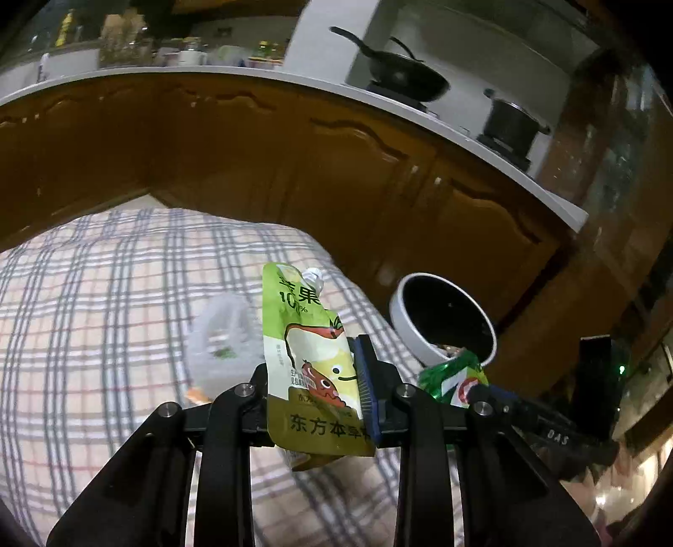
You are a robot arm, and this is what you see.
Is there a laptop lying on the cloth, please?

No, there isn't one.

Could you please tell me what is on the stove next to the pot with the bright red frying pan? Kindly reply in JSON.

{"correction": "The frying pan is black, not bright red.", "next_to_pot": "a black frying pan"}

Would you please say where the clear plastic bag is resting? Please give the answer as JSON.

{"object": "clear plastic bag", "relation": "on", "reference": "checked cloth"}

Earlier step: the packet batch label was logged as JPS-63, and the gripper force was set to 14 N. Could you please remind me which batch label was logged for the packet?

The batch label logged for the packet was JPS-63.

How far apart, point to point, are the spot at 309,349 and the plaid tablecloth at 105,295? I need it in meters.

0.288

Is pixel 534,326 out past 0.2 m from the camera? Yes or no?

Yes

